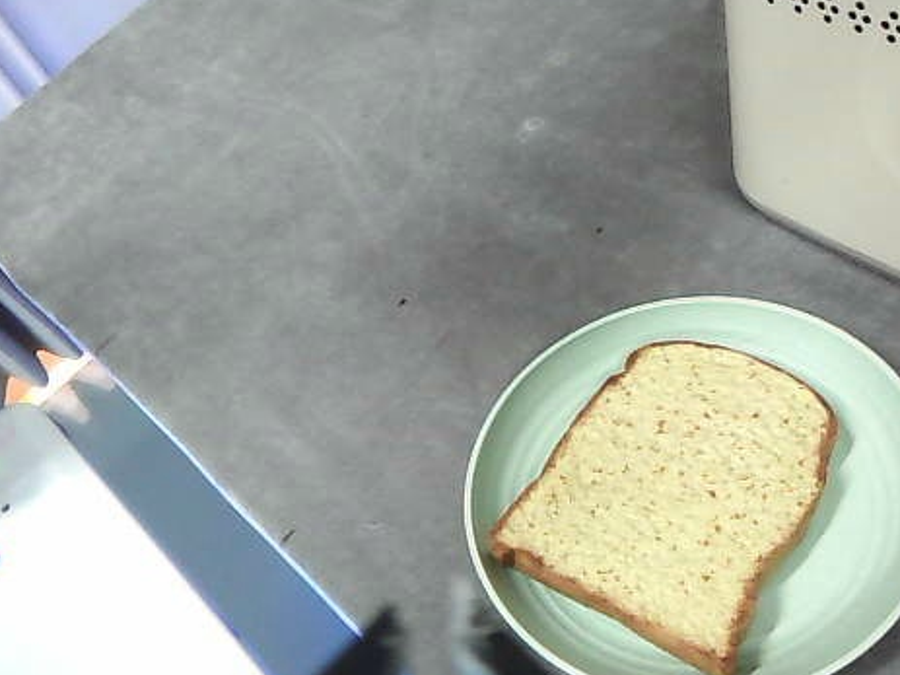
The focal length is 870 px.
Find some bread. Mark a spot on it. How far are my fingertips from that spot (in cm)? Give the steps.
Where the fingertips would meet: at (435, 623), depth ≈ 13.4 cm
Bread: at (685, 477), depth ≈ 38.4 cm
Forward = object depth - fingertip depth = 38.4 - 13.4 = 25.0 cm
Right of the fingertips ≈ 10.9 cm
Down from the fingertips ≈ -1.6 cm
Straight-line distance = √(forward² + right² + down²) = √(25.0² + 10.9² + (-1.6)²) = 27.3 cm
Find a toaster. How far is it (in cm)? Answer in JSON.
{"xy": [889, 106], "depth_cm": 33.8}
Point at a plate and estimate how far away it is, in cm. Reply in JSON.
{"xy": [854, 574], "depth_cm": 36.0}
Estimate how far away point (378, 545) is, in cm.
44.3
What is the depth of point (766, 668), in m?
0.352
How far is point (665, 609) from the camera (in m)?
0.357
